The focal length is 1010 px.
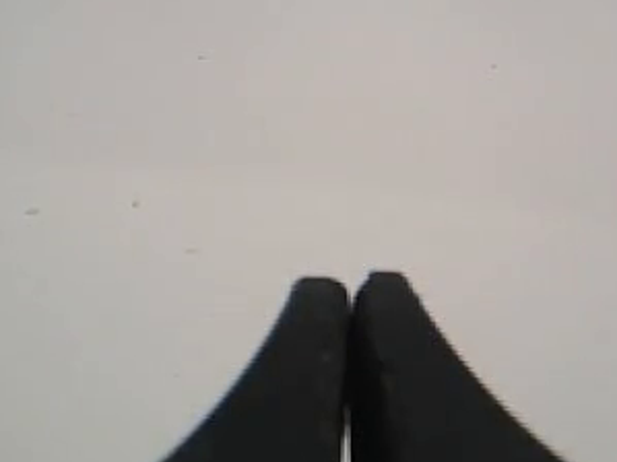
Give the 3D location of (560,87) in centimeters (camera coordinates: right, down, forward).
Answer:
(13.8, -7.8, 54.9)

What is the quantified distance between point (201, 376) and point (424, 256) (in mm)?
112

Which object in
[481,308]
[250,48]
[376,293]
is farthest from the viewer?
[250,48]

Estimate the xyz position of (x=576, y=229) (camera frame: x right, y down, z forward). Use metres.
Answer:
(0.119, 0.000, 0.449)

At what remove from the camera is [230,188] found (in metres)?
0.46

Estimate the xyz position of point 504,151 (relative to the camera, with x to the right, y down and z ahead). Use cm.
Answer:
(9.7, -3.9, 49.6)

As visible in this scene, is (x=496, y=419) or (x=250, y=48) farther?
(x=250, y=48)

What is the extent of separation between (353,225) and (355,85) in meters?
0.12

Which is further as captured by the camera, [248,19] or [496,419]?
[248,19]

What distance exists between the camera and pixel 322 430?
0.273ft

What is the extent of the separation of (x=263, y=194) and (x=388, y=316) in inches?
13.97

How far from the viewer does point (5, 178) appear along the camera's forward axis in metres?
0.46

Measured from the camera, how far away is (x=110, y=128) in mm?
492

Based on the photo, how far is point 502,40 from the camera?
58.9 centimetres

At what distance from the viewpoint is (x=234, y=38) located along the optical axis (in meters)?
0.57

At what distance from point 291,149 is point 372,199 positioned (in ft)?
0.17

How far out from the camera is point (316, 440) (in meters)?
0.08

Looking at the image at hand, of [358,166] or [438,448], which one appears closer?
[438,448]

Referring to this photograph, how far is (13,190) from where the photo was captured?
1.479ft

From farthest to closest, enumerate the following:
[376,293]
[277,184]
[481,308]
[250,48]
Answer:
[250,48], [277,184], [481,308], [376,293]

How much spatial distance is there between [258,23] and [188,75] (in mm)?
73

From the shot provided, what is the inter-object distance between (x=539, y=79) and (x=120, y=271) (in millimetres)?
268

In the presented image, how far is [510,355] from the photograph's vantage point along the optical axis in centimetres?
38.8
